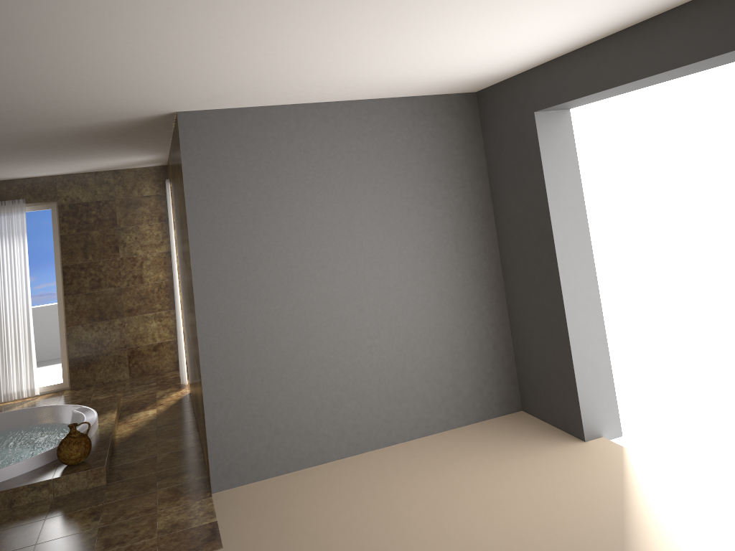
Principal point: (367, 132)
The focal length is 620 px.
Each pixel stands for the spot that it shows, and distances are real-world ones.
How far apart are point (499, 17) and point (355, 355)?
2703mm

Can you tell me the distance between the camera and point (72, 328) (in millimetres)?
7237

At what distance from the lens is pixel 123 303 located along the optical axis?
24.5 ft

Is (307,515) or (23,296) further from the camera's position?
(23,296)

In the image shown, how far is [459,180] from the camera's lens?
4873mm

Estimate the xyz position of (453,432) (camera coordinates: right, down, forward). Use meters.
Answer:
(0.62, 2.17, 4.49)

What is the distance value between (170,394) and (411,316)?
3329mm

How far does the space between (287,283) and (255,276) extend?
0.23 metres

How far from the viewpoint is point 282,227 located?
4.38 m

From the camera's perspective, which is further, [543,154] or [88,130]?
[88,130]

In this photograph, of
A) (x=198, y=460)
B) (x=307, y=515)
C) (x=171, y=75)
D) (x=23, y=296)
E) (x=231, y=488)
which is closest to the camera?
(x=171, y=75)

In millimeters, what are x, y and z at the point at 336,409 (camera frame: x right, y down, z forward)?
(-217, 1923, 4313)

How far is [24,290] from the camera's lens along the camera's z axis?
711 centimetres

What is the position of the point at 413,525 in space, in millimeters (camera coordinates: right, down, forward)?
(242, 2090, 3300)

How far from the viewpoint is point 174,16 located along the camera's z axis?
231 cm

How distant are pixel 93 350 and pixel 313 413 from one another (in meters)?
4.19

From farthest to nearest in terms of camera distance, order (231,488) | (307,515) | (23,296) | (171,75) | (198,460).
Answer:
(23,296)
(198,460)
(231,488)
(307,515)
(171,75)

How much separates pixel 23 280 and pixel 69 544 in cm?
429

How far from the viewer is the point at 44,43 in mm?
2439

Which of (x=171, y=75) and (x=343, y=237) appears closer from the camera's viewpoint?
(x=171, y=75)

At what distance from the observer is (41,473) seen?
436 cm

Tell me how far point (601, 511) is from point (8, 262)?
21.8ft

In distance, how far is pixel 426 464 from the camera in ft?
13.2
